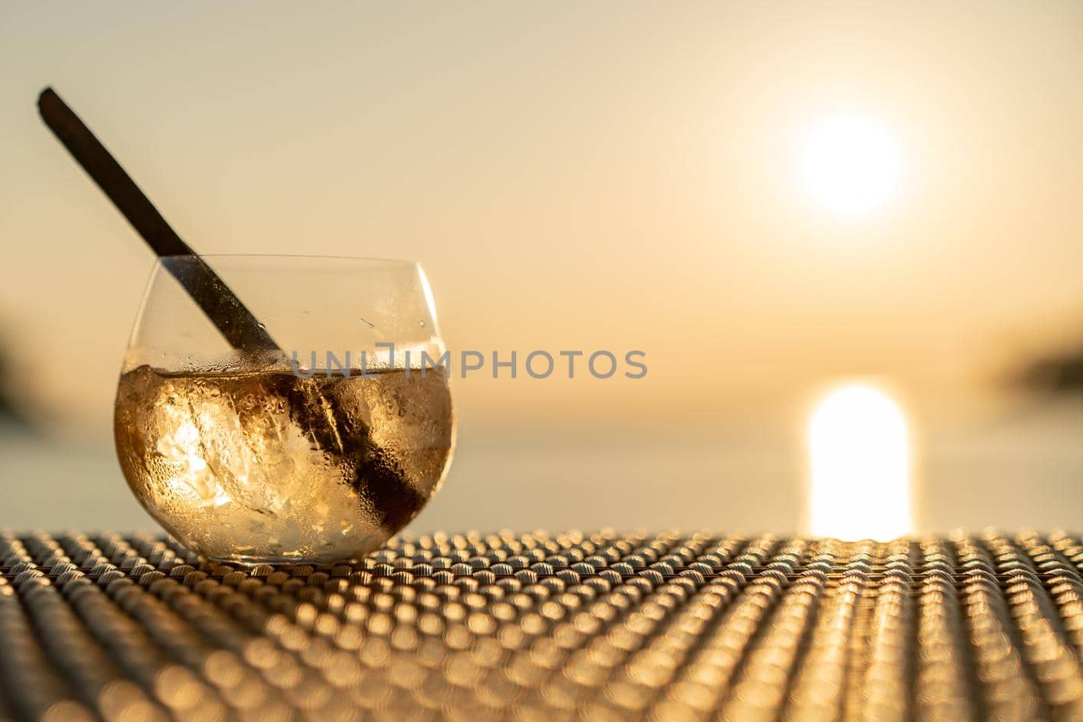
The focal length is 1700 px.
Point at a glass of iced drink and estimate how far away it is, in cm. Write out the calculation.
Location: (286, 409)
Edge pixels: (119, 453), (446, 367)
Apparent size = sqrt((446 - 119)**2 + (453 - 367)**2) = 338 px
Actual size ~ 9.5 cm
Depth = focal length * actual size / apparent size = 1700 * 9.5 / 338 = 47.8 cm
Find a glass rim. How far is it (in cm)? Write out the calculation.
Location: (288, 258)
Edge pixels: (158, 256), (419, 261)
Apparent size = sqrt((419 - 158)**2 + (261 - 256)**2) = 261 px
Actual size ~ 7.3 cm
Depth = focal length * actual size / apparent size = 1700 * 7.3 / 261 = 47.5 cm
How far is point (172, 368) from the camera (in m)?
0.475
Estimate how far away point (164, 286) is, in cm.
48.2
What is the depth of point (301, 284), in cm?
47.8
